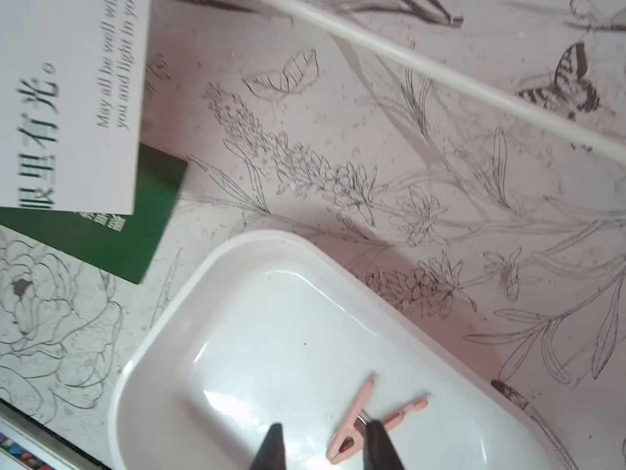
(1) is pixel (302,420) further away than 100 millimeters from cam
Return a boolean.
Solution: True
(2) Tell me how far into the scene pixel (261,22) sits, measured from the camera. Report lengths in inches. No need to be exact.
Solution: ~12 inches
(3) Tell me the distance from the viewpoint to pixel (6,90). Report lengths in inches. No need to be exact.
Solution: ~7 inches
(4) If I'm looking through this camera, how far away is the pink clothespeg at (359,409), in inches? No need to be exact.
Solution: ~9 inches
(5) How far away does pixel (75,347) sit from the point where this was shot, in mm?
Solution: ~267 millimeters
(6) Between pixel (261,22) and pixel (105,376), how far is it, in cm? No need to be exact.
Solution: ~30 centimeters
